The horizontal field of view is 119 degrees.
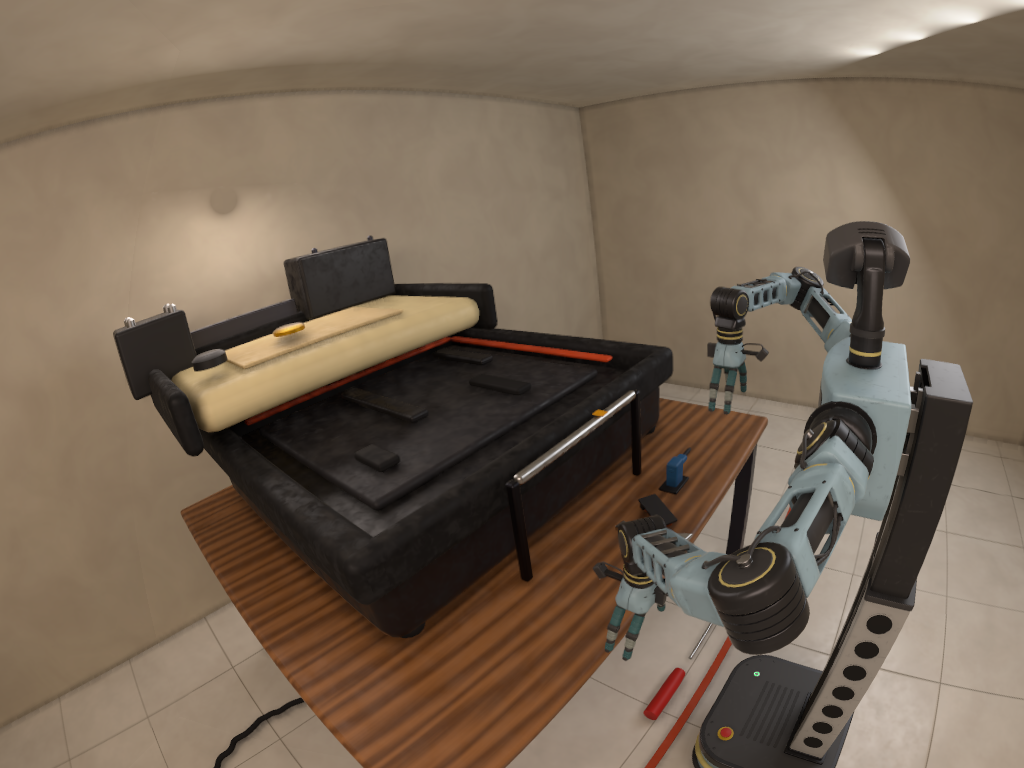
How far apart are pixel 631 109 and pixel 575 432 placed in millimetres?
3262

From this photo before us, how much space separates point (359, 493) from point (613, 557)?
0.64m

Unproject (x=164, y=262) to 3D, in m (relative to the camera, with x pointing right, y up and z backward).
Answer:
(-1.497, 0.523, -1.709)

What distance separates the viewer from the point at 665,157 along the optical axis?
337.0 centimetres

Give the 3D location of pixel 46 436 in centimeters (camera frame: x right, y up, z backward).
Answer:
(-192.7, -21.7, -138.2)

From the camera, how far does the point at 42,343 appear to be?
4.386 feet

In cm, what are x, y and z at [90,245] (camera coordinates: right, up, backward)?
(-172.6, 56.7, -143.7)

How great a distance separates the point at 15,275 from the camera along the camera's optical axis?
1.20 metres

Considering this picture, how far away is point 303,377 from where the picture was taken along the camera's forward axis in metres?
1.32

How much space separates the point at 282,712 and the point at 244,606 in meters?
0.83

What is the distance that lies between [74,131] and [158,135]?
0.40 meters

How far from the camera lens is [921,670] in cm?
117.4

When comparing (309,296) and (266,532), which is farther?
(309,296)

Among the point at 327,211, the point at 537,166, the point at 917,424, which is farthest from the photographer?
the point at 537,166

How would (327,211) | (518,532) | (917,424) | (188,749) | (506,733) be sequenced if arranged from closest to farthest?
(917,424) < (506,733) < (518,532) < (188,749) < (327,211)

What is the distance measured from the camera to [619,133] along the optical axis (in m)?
3.53

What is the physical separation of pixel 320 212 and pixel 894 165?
3.48 meters

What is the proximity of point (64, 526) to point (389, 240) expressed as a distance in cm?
221.6

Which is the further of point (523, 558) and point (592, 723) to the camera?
point (592, 723)

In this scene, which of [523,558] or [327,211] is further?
[327,211]

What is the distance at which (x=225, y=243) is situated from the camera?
6.268 ft

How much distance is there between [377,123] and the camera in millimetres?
2376

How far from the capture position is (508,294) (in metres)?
3.38
